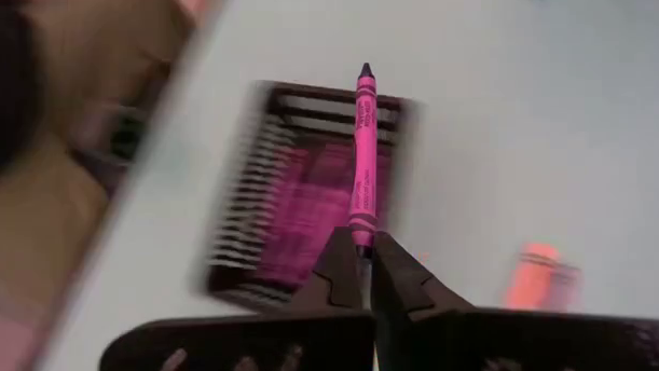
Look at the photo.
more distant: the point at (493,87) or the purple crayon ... point at (493,87)
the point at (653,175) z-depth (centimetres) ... 23.5
